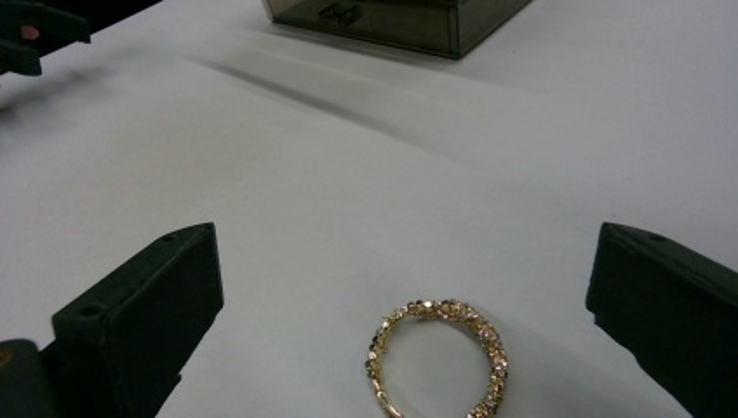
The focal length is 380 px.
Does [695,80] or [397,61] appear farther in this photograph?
[397,61]

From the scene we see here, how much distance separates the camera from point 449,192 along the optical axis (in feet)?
0.584

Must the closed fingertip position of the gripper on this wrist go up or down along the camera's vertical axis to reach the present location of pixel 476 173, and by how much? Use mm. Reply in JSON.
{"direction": "up", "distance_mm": 24}

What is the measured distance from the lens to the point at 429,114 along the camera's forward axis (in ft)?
0.734

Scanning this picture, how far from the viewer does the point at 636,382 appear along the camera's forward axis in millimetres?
111

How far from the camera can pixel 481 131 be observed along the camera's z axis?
0.665 feet

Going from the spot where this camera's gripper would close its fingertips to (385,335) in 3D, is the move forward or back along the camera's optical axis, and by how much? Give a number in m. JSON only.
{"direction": "forward", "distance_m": 0.025}

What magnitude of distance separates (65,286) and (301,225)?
12.9 cm

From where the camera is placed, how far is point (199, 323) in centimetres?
8.1

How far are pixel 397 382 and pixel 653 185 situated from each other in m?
0.131

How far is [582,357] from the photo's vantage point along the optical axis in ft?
0.389

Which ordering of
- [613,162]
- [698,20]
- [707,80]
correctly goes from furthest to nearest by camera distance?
1. [698,20]
2. [707,80]
3. [613,162]

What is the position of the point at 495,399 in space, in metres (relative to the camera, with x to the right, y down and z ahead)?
(0.038, 0.058, 0.113)

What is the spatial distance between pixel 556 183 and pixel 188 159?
22.0cm

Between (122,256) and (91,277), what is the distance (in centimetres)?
1.7

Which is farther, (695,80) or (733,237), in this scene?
(695,80)

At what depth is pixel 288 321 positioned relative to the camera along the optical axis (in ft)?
0.495

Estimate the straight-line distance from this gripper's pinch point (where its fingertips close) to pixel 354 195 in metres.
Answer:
0.081

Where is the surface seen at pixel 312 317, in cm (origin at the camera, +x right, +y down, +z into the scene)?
(-2.2, 4.3, 15.0)

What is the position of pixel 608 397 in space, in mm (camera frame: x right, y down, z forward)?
(70, 55, 110)

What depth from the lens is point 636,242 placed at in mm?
76

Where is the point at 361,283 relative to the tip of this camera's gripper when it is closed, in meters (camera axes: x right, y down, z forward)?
(-0.012, 0.024, 0.043)

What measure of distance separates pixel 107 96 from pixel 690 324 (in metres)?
0.446

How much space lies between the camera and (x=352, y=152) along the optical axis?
21.5 cm

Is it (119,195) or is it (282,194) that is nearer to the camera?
(282,194)

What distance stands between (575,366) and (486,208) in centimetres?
7.1

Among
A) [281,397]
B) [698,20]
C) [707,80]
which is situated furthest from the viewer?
[698,20]
